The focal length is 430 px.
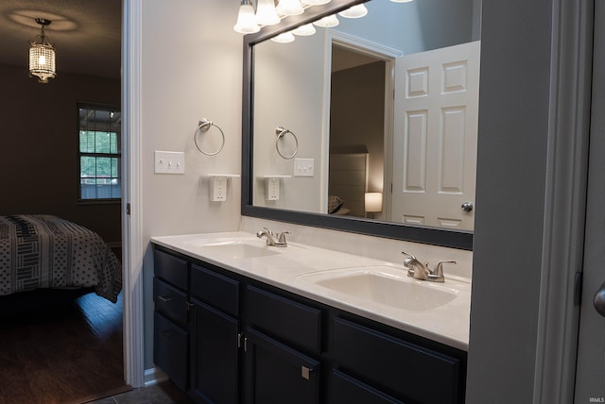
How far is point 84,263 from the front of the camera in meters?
3.36

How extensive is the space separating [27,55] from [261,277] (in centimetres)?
509

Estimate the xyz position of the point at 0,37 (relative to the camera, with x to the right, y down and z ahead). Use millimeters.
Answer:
(-3043, -1662, 4375)

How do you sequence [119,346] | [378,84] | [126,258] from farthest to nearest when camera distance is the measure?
[119,346]
[126,258]
[378,84]

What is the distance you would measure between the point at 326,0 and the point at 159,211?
1.35 meters

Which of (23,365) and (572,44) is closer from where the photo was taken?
(572,44)

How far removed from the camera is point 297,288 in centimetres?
130

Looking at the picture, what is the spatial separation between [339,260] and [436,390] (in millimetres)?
877

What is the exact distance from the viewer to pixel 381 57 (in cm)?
187

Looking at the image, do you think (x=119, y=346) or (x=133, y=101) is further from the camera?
(x=119, y=346)

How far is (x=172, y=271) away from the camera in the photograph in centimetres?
208

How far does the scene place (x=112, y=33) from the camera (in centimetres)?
427

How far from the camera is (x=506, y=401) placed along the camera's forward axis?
2.48 feet

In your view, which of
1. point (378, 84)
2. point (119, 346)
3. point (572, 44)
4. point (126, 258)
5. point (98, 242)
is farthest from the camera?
point (98, 242)

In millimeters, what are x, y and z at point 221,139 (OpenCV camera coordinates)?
(-465, -362, 2500)

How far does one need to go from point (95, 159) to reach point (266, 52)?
4607mm

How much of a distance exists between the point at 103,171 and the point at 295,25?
495cm

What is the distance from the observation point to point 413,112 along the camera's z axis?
5.67 ft

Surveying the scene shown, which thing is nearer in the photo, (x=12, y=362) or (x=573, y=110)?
(x=573, y=110)

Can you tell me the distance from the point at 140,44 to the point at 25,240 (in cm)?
191

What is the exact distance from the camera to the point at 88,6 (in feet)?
11.8

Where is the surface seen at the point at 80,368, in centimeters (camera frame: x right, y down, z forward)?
(-126, 95, 247)

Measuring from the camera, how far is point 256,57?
98.7 inches
